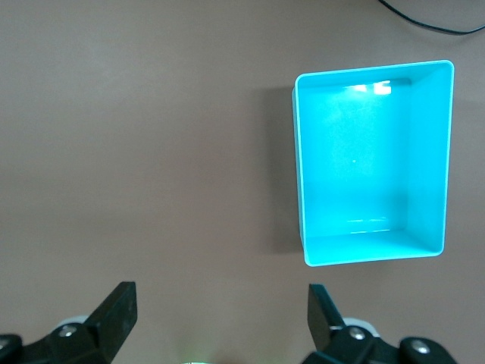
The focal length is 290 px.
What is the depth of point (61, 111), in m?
0.557
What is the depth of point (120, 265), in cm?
62.3
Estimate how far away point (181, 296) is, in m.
0.637
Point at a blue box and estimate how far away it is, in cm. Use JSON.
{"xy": [373, 127], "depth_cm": 55.8}
